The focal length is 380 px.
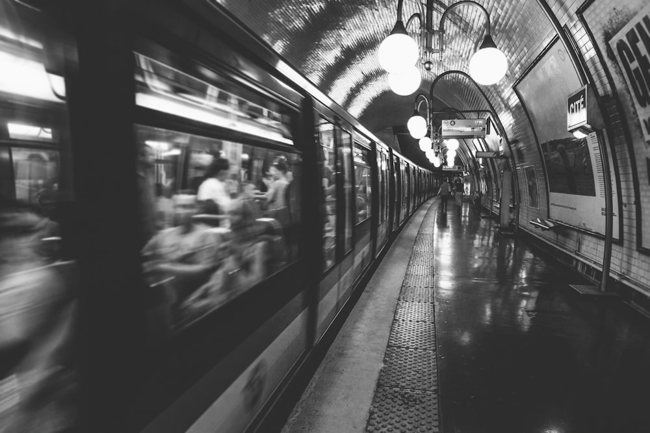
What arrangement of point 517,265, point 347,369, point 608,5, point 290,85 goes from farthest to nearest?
point 517,265, point 608,5, point 347,369, point 290,85

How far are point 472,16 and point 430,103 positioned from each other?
7.28ft

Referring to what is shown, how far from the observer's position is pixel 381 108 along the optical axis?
18.1 metres

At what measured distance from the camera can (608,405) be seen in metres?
2.71

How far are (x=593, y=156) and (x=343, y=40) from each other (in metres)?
5.83

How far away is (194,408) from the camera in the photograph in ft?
5.27

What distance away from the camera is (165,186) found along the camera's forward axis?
4.91ft

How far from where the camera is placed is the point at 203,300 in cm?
175

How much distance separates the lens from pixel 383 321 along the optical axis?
163 inches

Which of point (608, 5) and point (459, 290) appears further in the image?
point (459, 290)

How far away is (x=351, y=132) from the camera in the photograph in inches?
173

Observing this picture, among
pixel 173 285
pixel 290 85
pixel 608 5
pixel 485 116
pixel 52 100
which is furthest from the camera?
pixel 485 116

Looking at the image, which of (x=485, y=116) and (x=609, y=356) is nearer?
(x=609, y=356)

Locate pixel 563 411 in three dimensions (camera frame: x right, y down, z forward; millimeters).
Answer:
(1649, 1350, 2615)

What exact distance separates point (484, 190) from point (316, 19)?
59.6ft

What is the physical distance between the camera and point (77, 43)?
3.64 feet

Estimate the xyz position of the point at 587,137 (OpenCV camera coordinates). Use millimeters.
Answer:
(3984, -1205, 5738)

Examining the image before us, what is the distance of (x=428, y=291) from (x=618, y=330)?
2.15 meters

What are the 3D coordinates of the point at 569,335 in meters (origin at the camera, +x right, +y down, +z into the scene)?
(2.57, 1.25, 3.97)

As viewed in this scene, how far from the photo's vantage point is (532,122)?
7871mm

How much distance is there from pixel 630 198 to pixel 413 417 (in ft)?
14.9

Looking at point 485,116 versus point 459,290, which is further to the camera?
point 485,116

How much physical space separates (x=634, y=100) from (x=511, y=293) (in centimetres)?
283
